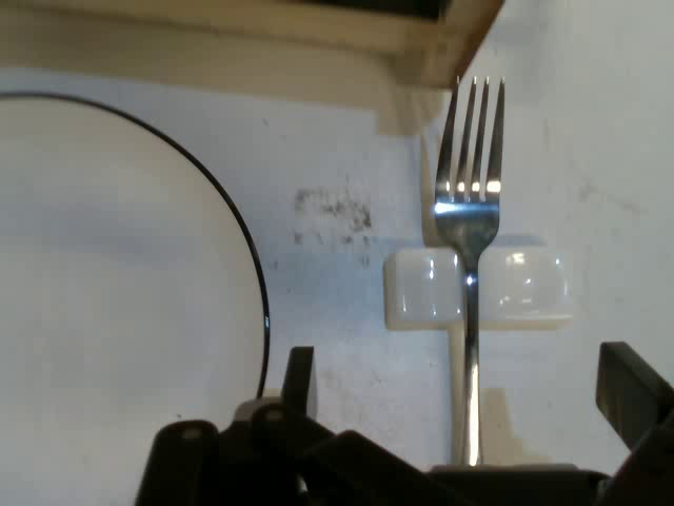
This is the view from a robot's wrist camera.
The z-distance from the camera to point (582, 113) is 11.4 inches.
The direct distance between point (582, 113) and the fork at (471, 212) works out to 3.0 inches.
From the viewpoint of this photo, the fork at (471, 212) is 10.3 inches away.
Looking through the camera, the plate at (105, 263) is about 10.3 inches away.
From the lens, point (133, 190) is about 10.4 inches away.
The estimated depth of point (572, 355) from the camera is 10.5 inches.
